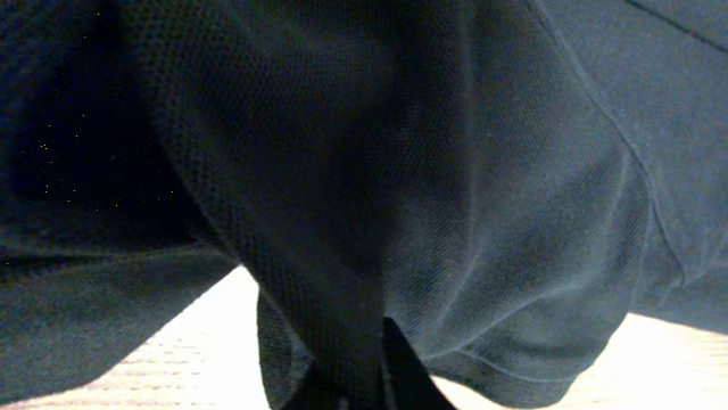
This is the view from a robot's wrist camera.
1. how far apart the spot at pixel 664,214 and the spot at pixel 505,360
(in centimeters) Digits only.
9
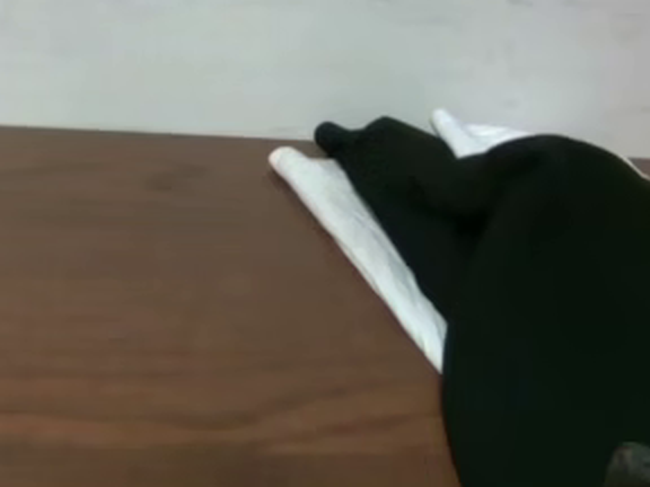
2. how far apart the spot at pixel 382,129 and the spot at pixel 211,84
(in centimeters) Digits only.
14
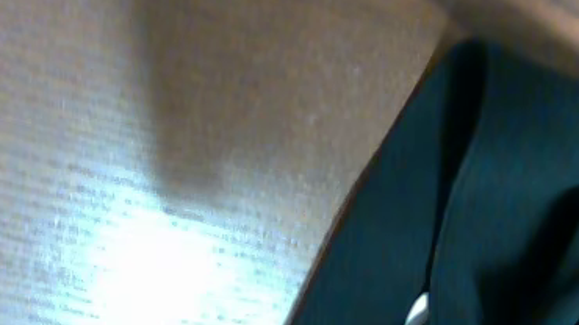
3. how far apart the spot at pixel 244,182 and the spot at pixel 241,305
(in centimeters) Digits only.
4
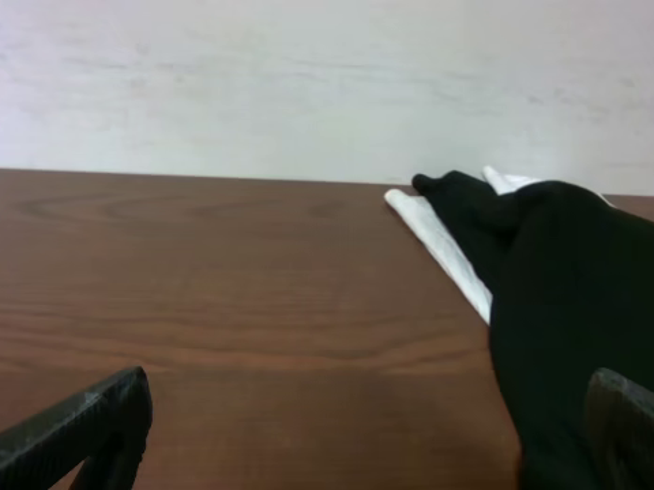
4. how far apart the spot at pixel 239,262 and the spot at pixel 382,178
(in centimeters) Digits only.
26
